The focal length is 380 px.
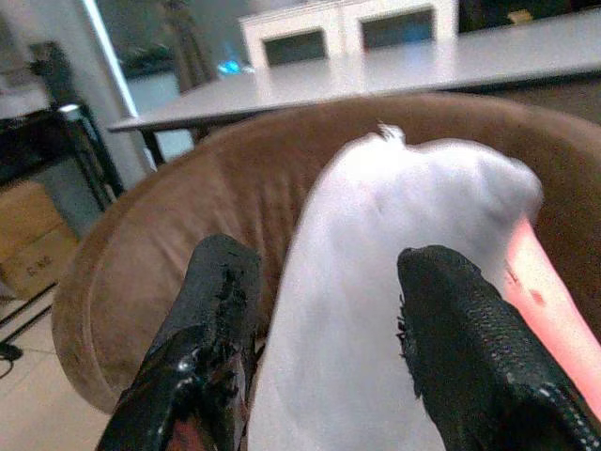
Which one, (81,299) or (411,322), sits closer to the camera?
(411,322)

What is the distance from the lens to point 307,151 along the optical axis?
0.653 m

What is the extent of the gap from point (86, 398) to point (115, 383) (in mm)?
57

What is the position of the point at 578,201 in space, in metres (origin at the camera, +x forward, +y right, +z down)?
(0.458, 0.330, -0.024)

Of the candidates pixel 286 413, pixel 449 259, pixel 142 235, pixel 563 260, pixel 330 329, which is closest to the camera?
pixel 449 259

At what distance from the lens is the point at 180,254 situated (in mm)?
620

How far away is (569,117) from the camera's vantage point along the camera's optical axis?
52.7cm

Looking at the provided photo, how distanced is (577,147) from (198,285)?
556 millimetres

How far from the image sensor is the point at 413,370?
0.305 feet

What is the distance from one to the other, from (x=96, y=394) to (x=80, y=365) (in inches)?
2.05

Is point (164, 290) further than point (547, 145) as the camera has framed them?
Yes

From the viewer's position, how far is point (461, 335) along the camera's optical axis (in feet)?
0.219

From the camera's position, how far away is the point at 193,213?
641 mm

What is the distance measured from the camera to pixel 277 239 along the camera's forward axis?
66.2 cm

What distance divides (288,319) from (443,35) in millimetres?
1230

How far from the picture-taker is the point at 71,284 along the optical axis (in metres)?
0.558

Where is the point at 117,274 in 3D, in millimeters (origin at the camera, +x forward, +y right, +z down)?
(566, -277, 79)

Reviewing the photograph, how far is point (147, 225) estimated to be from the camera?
1.993 ft

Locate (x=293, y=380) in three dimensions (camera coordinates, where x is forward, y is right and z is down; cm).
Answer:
(29.9, -0.8, 12.4)

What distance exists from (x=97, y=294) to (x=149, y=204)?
0.160 metres

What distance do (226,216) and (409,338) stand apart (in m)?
0.588

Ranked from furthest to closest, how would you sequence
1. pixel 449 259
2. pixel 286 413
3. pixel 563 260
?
pixel 563 260, pixel 286 413, pixel 449 259

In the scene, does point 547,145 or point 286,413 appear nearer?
point 286,413
